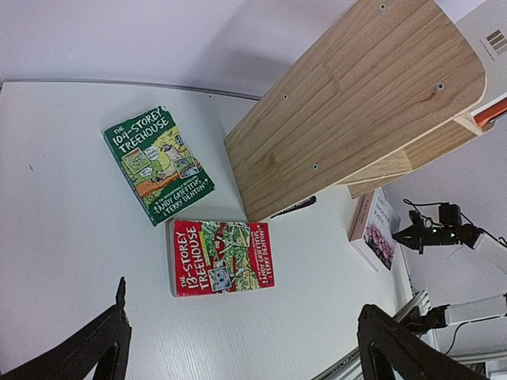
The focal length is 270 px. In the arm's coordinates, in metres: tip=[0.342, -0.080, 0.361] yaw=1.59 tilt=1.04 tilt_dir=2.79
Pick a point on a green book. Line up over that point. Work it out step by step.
Green book: at (168, 180)
Spot straight below the gripper: (126, 311)
Error right in the picture: about 0.037 m
Error up in the picture: about 0.230 m
Picture right, in the arm's axes = (cos(yaw), sin(yaw)) = (cos(1.59), sin(1.59)) = (-0.019, 1.000)
Picture up, in the arm's axes = (-sin(yaw), cos(yaw)) = (-1.000, -0.019)
Move = error right * picture right + error up * picture up = 0.037 * (-0.019, 1.000) + 0.230 * (-1.000, -0.019) = (-0.231, 0.033) m
New position = tip + move = (0.342, -0.080) + (-0.231, 0.033) = (0.111, -0.047) m
Length of the move = sqrt((-0.231)^2 + 0.033^2) = 0.233 m
Already lined up (within 0.02 m)? 0.233 >= 0.02, so no
